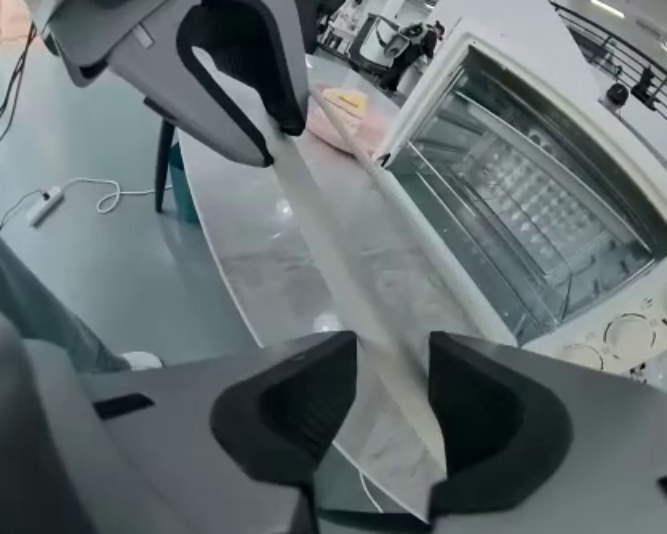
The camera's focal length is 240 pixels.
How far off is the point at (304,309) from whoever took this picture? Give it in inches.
8.6

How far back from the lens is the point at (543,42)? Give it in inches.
62.2

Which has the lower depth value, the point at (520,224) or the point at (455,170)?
point at (520,224)

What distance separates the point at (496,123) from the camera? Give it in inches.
8.0

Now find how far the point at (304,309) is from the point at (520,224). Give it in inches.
16.7

